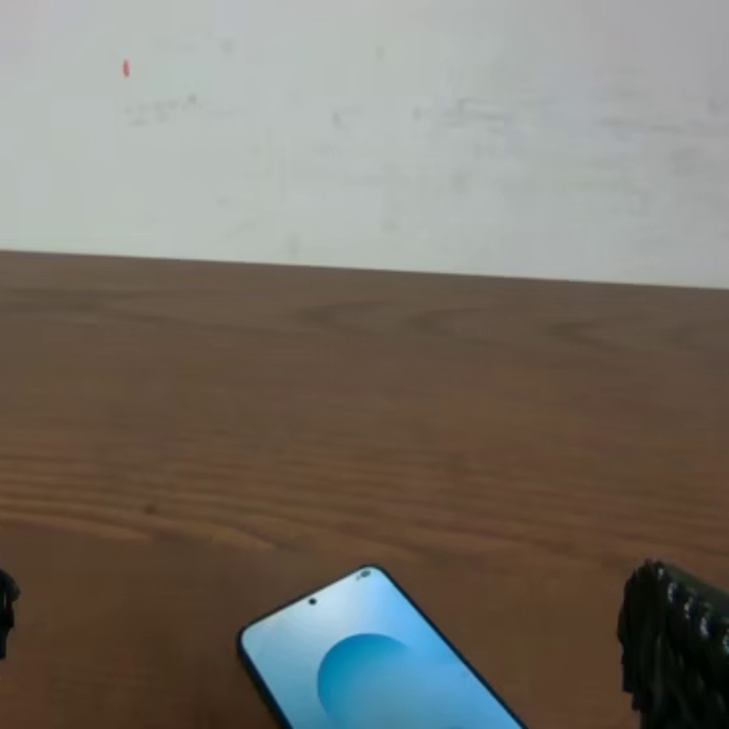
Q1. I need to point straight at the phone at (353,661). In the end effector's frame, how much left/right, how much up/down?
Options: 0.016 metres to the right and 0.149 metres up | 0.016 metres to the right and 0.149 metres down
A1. 0.016 metres to the right and 0.149 metres down

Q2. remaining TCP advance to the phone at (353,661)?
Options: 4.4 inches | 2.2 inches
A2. 4.4 inches

